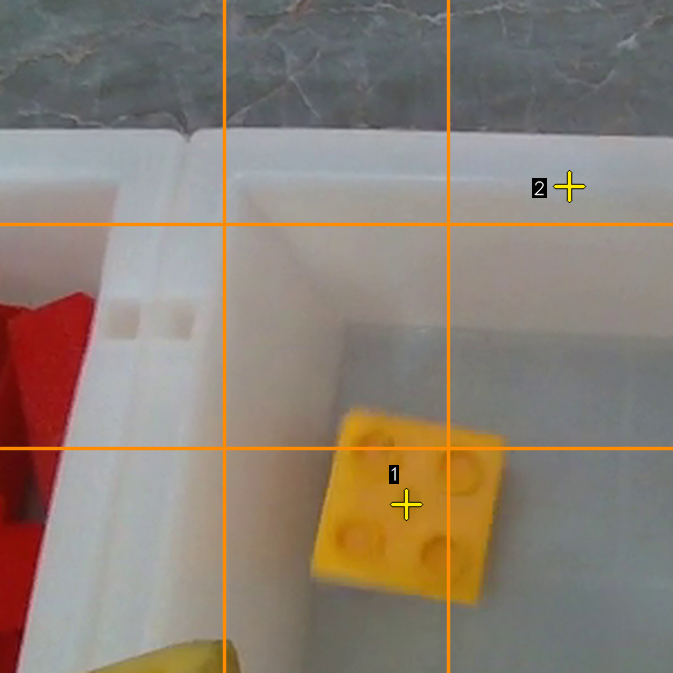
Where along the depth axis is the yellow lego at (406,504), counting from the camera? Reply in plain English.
Around 0.162 m.
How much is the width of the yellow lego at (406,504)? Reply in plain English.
That'd be about 0.031 m.
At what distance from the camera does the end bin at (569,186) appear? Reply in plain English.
0.140 m, roughly.
